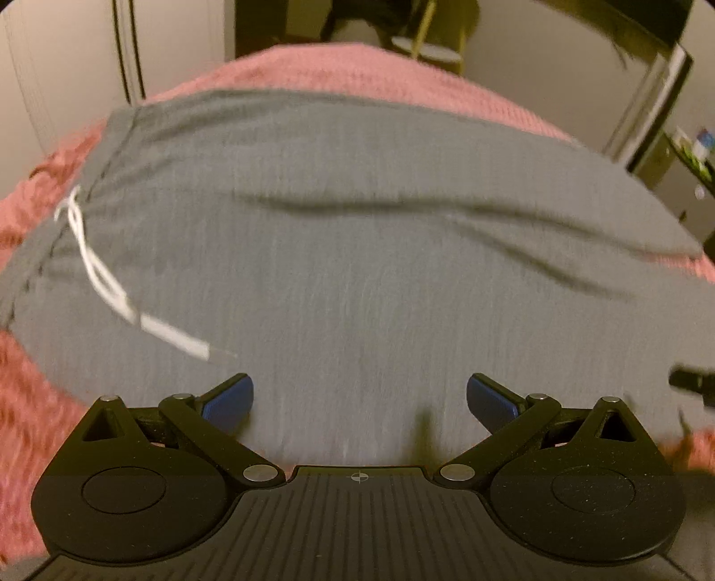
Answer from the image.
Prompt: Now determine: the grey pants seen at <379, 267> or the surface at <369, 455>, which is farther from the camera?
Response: the grey pants seen at <379, 267>

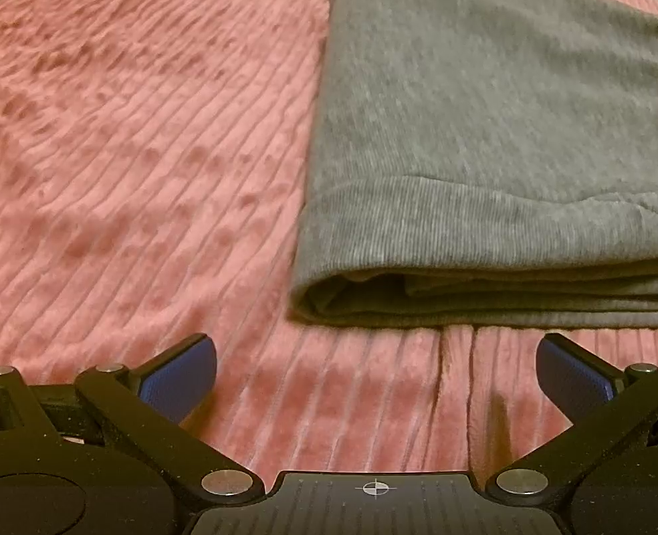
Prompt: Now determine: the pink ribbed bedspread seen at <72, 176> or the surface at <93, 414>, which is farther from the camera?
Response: the pink ribbed bedspread seen at <72, 176>

